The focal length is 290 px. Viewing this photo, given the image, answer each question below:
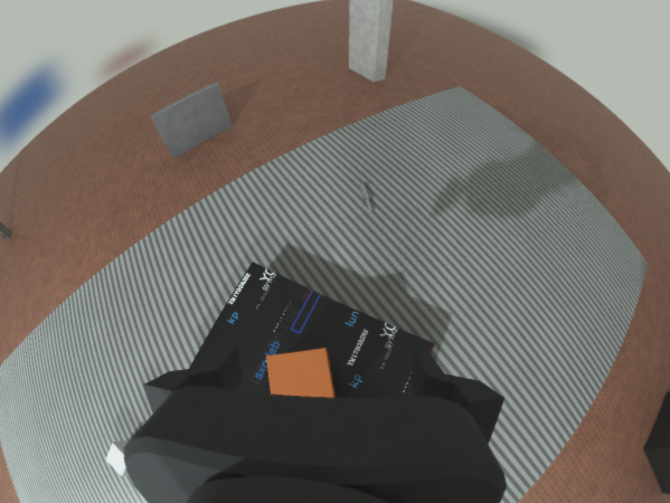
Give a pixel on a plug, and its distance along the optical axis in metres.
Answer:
(365,196), 0.369 metres

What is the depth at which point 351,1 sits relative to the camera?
1.471 m

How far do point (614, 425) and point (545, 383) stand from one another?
1.398 metres

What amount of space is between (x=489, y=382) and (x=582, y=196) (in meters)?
0.410

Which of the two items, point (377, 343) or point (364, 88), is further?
point (364, 88)

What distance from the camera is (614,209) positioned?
1330 mm

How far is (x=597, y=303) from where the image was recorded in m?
0.292

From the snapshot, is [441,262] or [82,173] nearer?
[441,262]

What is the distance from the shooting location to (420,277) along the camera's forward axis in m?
0.321

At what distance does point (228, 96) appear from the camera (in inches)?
73.08

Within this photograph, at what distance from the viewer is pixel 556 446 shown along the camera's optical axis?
0.209 meters

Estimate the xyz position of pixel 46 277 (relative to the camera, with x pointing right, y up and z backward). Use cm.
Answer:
(-185.8, -15.2, -115.5)

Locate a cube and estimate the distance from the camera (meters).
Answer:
(301, 373), 0.201 meters

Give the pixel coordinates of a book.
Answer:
(310, 323)

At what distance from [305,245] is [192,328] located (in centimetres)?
16.9

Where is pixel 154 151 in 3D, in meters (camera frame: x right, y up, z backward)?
(-1.227, 0.688, -1.596)

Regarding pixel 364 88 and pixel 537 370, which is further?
pixel 364 88

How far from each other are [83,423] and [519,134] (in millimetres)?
885

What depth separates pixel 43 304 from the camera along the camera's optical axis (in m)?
1.069

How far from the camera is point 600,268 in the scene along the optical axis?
31.8cm
